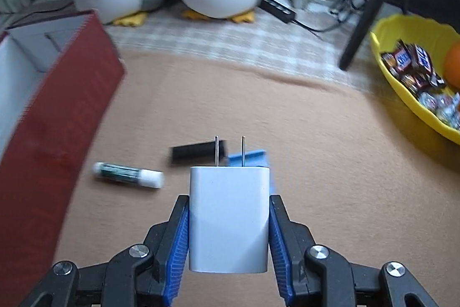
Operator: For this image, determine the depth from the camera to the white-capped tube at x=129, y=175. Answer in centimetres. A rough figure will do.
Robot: The white-capped tube at x=129, y=175 sits about 23 centimetres away.
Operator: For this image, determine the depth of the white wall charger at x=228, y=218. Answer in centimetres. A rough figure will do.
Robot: The white wall charger at x=228, y=218 sits about 10 centimetres away.
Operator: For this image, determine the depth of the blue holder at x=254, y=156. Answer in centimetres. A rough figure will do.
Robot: The blue holder at x=254, y=156 sits about 24 centimetres away.
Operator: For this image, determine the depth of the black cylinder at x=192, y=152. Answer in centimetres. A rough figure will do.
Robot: The black cylinder at x=192, y=152 sits about 24 centimetres away.
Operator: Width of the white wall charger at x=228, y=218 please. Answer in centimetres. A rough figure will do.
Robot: roughly 3 centimetres
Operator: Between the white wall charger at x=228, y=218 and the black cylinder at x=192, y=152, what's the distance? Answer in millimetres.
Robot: Roughly 138 millimetres in a straight line.
